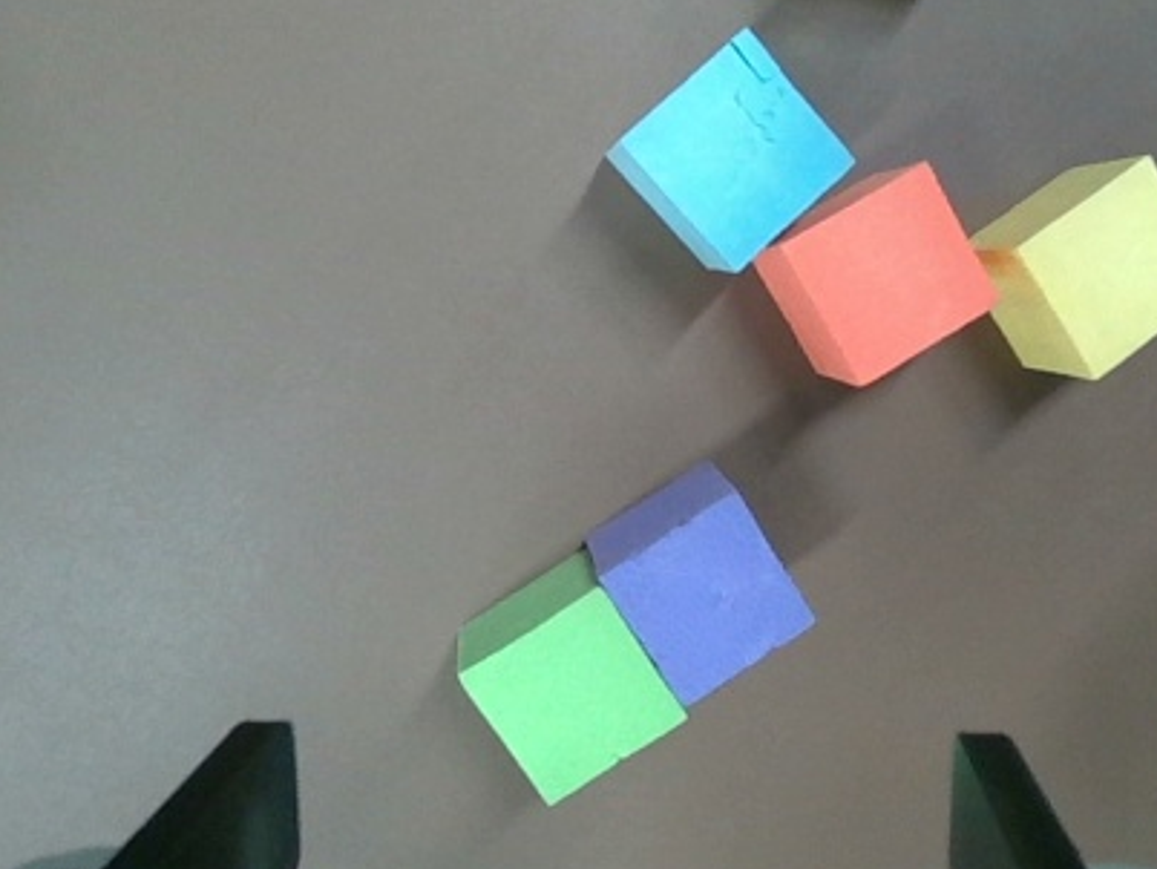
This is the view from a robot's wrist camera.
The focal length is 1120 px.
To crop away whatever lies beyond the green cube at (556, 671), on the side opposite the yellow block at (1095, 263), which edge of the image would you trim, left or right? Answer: Left.
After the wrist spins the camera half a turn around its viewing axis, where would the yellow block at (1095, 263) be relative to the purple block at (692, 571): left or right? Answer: Left.
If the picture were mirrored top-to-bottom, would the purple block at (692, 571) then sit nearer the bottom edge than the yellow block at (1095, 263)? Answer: No.
